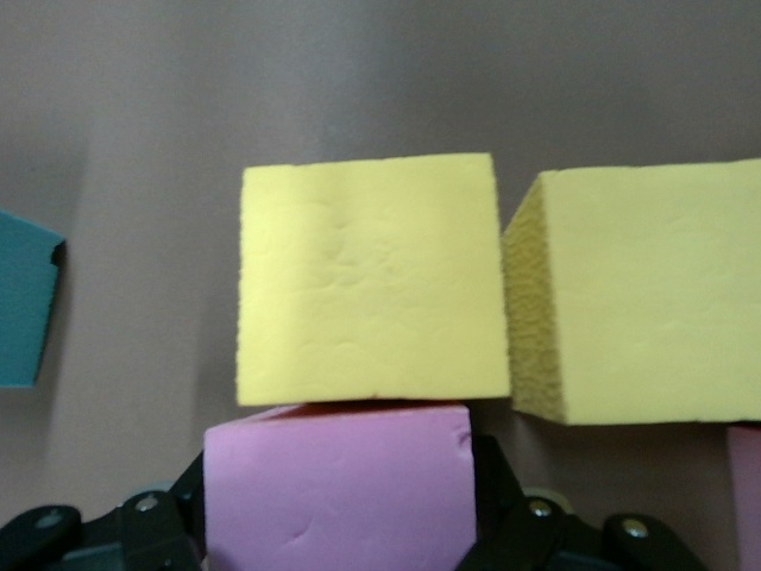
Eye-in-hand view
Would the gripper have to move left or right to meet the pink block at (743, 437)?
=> Right.
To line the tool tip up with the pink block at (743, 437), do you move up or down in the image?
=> Up.
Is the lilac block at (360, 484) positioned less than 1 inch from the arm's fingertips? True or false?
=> False.
